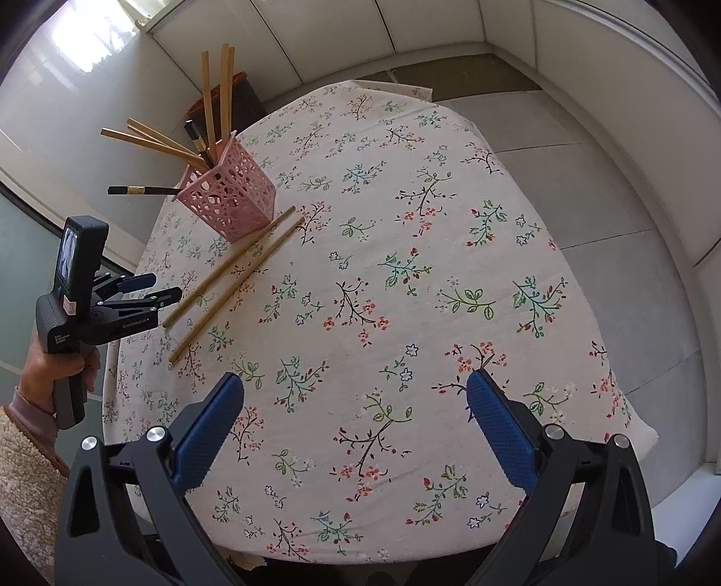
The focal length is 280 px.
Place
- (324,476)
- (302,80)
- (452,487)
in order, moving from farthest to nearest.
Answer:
(302,80), (324,476), (452,487)

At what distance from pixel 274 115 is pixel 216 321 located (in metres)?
0.38

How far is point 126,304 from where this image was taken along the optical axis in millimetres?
207

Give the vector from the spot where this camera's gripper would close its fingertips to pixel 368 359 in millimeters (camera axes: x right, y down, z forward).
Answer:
(9, 11, 80)

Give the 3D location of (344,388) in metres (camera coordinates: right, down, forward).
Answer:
(-0.009, 0.069, 0.207)

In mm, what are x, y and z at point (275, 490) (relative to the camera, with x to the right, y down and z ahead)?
(-69, 165, 189)

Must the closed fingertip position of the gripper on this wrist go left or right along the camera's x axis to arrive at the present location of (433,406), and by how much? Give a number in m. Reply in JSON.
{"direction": "right", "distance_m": 0.054}

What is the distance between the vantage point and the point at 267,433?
213mm

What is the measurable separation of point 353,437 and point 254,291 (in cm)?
17.5

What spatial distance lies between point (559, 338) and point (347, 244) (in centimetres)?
19.9

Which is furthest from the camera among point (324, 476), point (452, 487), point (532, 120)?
point (532, 120)

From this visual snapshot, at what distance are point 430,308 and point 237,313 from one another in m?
0.20

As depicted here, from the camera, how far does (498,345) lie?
17.8 centimetres

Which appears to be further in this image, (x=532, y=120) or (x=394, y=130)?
(x=532, y=120)

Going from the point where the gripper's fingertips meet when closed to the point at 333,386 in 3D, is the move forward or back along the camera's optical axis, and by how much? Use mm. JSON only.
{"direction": "forward", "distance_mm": 81}

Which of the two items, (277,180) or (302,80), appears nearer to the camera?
(277,180)

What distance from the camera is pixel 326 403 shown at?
207mm

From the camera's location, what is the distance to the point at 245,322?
0.27 meters

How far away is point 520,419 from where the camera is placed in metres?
0.07

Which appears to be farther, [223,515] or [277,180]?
[277,180]

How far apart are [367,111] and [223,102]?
0.686 ft

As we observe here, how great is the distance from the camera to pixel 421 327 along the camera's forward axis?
20.4 centimetres

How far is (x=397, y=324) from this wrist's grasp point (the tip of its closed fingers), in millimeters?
89

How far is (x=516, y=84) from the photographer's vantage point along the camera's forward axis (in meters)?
0.63

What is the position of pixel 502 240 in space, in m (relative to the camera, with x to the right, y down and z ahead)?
(0.122, -0.048, 0.205)

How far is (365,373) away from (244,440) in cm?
13.3

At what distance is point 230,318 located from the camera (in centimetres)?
27.6
